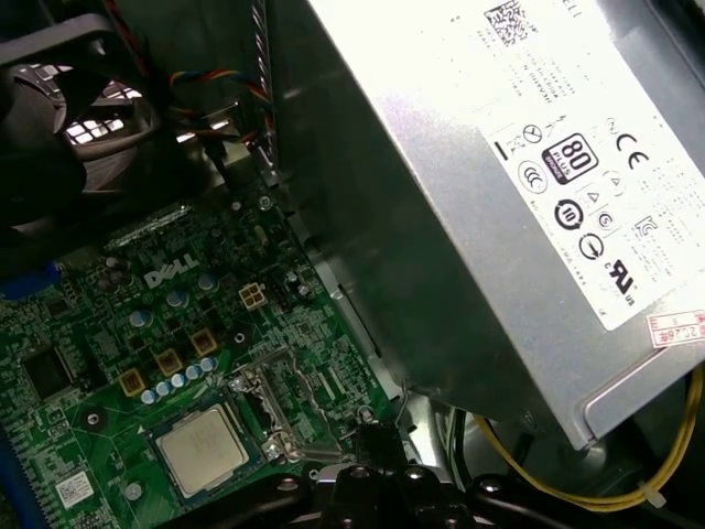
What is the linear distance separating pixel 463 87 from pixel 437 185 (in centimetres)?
2.4

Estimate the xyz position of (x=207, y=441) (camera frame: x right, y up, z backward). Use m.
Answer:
(-0.067, -0.079, -0.199)

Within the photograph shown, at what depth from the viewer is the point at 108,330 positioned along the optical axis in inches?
8.13

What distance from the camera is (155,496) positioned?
19.7 cm

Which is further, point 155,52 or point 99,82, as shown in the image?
point 155,52

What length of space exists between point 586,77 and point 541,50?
1.2cm

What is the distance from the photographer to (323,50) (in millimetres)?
99

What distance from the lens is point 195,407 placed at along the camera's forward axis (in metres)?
0.204

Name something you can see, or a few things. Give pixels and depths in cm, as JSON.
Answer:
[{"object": "power supply", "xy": [496, 187], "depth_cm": 9.2}, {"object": "cpu", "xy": [201, 447], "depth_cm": 19.9}]

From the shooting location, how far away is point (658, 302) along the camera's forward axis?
92mm

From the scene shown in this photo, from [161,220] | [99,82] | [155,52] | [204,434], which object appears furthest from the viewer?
[161,220]

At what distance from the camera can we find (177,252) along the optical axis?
0.717ft

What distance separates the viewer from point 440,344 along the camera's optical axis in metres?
0.131

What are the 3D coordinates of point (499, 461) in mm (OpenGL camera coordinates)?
(78, -102, -231)

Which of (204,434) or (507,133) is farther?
(204,434)

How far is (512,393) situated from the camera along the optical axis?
99 millimetres

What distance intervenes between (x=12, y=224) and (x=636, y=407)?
17.1 cm

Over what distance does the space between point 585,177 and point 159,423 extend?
20.1cm
